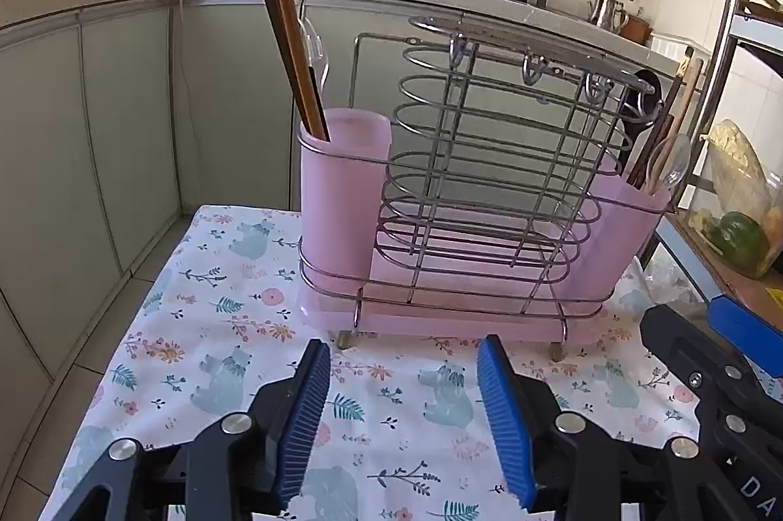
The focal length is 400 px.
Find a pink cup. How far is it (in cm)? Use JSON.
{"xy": [342, 189], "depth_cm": 24.5}
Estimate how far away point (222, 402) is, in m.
0.24
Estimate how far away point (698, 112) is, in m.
0.52
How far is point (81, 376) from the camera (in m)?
0.65
